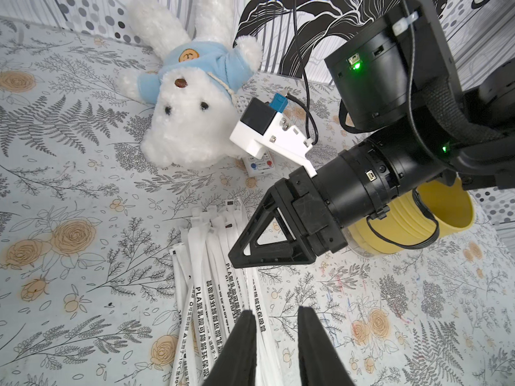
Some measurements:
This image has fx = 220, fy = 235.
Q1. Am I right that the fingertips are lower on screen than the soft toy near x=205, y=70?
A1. Yes.

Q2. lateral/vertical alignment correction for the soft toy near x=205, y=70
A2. Shift 9.7 cm to the left and 9.6 cm up.

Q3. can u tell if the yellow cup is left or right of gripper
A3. Right, as far as I can tell.

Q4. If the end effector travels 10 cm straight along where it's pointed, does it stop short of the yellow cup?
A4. Yes

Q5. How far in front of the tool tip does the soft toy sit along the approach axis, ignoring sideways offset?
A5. Something like 28.4 cm.

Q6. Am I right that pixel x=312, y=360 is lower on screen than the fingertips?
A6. Yes.

